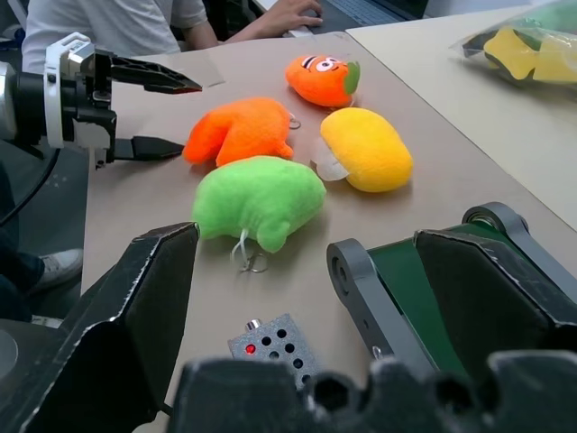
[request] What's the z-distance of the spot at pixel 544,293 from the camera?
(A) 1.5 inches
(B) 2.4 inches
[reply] B
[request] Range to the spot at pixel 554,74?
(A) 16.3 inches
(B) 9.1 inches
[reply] A
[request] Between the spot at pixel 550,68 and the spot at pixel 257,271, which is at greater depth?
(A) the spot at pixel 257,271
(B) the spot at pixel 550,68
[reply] B
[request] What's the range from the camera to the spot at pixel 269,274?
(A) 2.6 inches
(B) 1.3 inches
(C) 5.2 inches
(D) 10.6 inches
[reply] D
